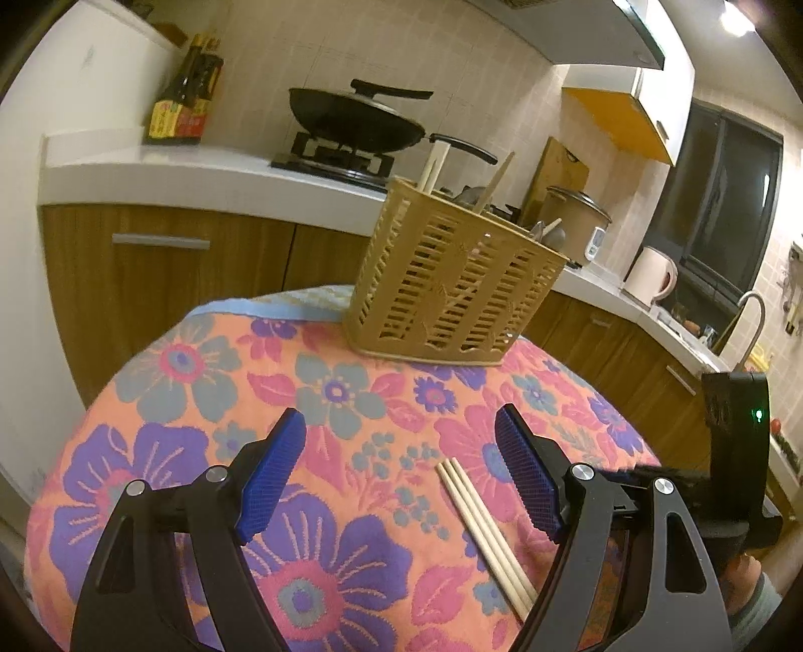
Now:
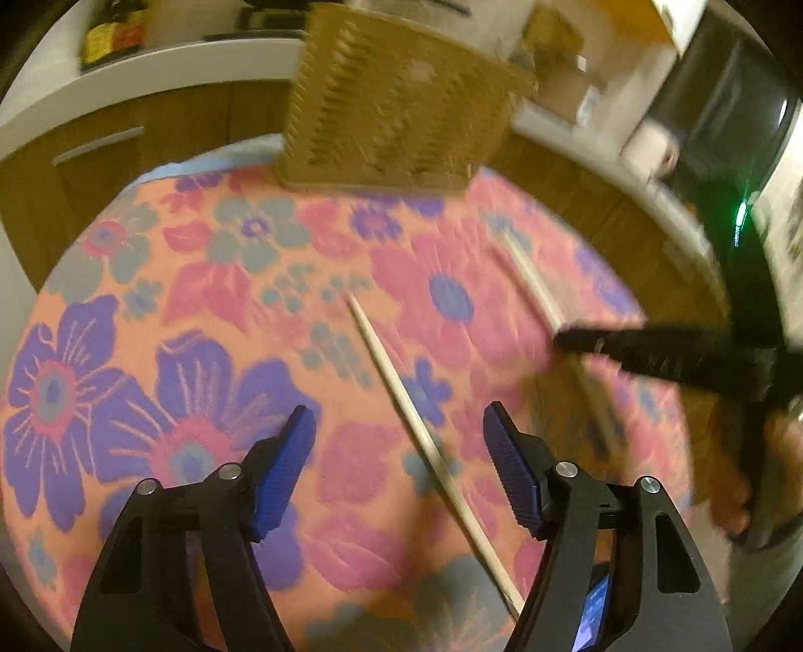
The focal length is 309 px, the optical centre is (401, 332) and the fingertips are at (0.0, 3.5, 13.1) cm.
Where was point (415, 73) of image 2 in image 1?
[478, 262]
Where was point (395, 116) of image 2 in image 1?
[457, 300]
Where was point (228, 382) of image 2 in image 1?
[334, 535]
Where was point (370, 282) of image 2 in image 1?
[438, 452]
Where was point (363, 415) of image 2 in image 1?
[445, 560]
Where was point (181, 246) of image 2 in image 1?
[269, 398]
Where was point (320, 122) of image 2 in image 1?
[395, 301]
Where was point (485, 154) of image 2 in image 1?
[522, 328]
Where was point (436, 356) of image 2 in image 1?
[492, 511]
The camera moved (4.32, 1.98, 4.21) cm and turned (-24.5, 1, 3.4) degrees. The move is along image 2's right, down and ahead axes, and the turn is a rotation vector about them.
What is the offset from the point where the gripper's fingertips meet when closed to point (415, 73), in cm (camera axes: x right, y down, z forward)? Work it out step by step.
Match in image 1: (478, 262)
Lens distortion: noticeable, but triangulation still works here
Corrected for the turn = (478, 262) rotated by (24.5, -1, -3.4) degrees = (479, 92)
Disparity in x = 479 - 415 = 64 px
Pixels from centre = 479 - 401 = 78 px
Depth = (focal length · move right - pixels from centre · move ahead) / disparity = (309 · 4.32 - 78 · 4.21) / 64 = (1334.88 - 328.38) / 64 = 1006.5 / 64 = 15.7 cm
Right of the camera ≈ 1.0 cm
Down from the camera ≈ -17.9 cm
From the fingertips = (right, down, depth) - fingertips = (1.0, -17.9, 15.7) - (0.0, 3.5, 13.1) = (1.0, -21.4, 2.6) cm
Would the fingertips close on that exact spot? no
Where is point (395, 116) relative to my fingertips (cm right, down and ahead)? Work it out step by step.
Match in image 1: (457, 300)
Lens distortion: noticeable, but triangulation still works here
Corrected for the turn = (457, 300) rotated by (24.5, -1, -3.4) degrees = (453, 147)
Disparity in x = 453 - 395 = 58 px
Pixels from centre = 453 - 401 = 52 px
Depth = (focal length · move right - pixels from centre · move ahead) / disparity = (309 · 4.32 - 52 · 4.21) / 58 = (1334.88 - 218.92) / 58 = 1115.96 / 58 = 19.2 cm
Right of the camera ≈ -0.5 cm
Down from the camera ≈ -16.4 cm
From the fingertips = (right, down, depth) - fingertips = (-0.5, -16.4, 19.2) - (0.0, 3.5, 13.1) = (-0.5, -19.9, 6.1) cm
Would the fingertips close on that exact spot? no
